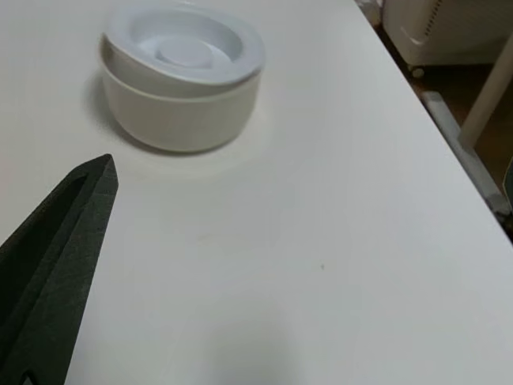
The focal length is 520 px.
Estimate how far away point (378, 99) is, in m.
0.44
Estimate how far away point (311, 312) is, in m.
0.29
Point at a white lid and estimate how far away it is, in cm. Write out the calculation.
Pixel: (195, 44)
Opposite edges: (110, 19), (262, 65)
Span in the image = √((262 - 110)² + (65 - 19)²) = 159 px
Real span ≈ 10.0 cm
Depth = focal length × real span / span in the image = 520 × 10.0 / 159 = 32.7 cm
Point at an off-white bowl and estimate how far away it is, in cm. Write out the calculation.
Pixel: (185, 123)
Opposite edges: (103, 88), (248, 119)
Span in the image = √((248 - 103)² + (119 - 88)²) = 148 px
Real span ≈ 9.7 cm
Depth = focal length × real span / span in the image = 520 × 9.7 / 148 = 34.1 cm
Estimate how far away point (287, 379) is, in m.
0.26
